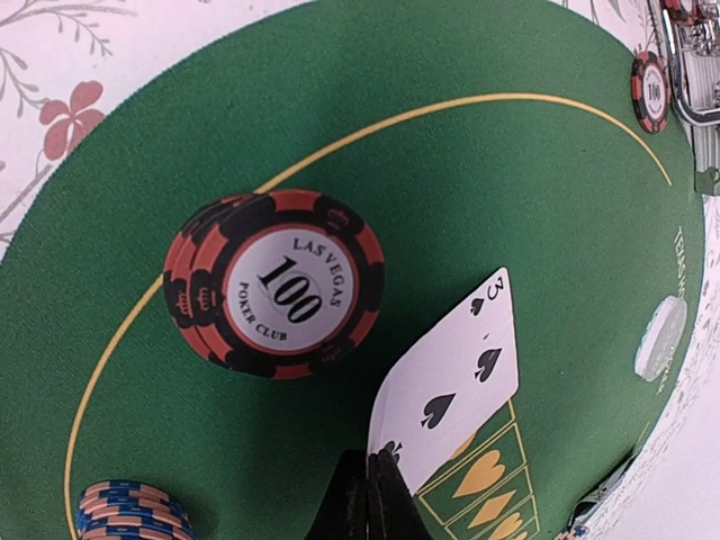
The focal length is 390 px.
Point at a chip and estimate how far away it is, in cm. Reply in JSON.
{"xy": [288, 272], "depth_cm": 7.2}
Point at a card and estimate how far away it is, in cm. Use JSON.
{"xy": [456, 377], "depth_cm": 12.4}
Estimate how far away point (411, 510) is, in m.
0.065
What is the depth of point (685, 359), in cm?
26.9
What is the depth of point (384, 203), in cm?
9.8
